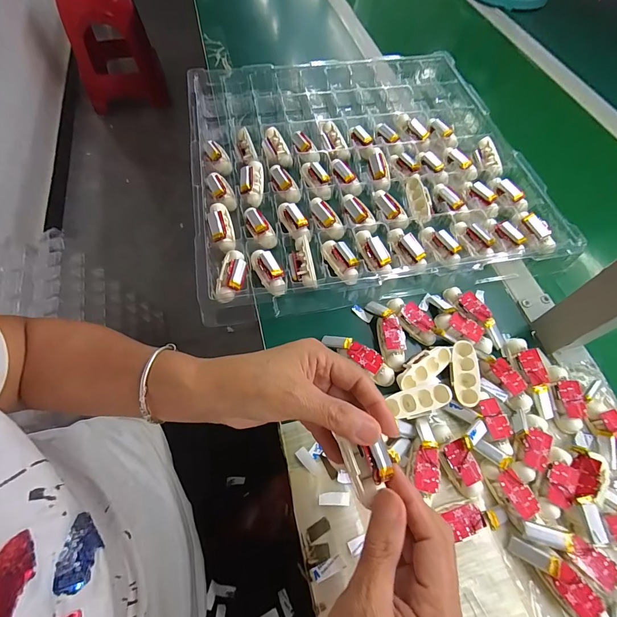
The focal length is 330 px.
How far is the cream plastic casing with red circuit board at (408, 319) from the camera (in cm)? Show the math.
Endpoints: (391, 299), (433, 344)
Physical span ≈ 6.9 cm
Span in the image = √((433 - 391)² + (344 - 299)²) = 62 px
Depth = focal length · physical span / span in the image = 330 · 6.9 / 62 = 36.7 cm
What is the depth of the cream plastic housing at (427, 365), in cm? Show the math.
Endpoints: (400, 389), (449, 348)
Physical span ≈ 6.4 cm
Span in the image = √((449 - 400)² + (389 - 348)²) = 64 px
Depth = focal length · physical span / span in the image = 330 · 6.4 / 64 = 33.0 cm
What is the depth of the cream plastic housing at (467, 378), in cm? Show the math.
Endpoints: (463, 340), (468, 407)
Physical span ≈ 6.8 cm
Span in the image = √((468 - 463)² + (407 - 340)²) = 67 px
Depth = focal length · physical span / span in the image = 330 · 6.8 / 67 = 33.5 cm
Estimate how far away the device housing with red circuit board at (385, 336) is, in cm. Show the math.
Endpoints: (374, 301), (399, 372)
Physical span ≈ 8.0 cm
Span in the image = √((399 - 374)² + (372 - 301)²) = 75 px
Depth = focal length · physical span / span in the image = 330 · 8.0 / 75 = 35.2 cm
